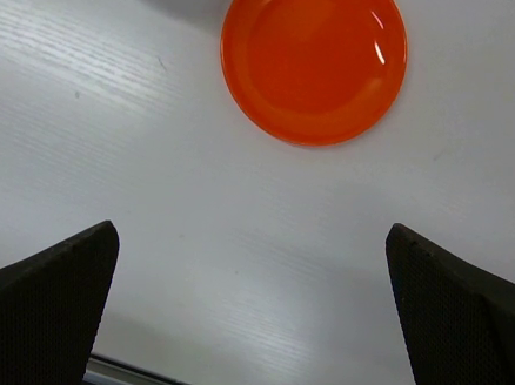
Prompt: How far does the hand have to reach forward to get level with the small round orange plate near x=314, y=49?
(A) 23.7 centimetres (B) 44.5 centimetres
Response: (A)

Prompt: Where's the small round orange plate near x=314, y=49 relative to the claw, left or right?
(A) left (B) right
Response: (B)

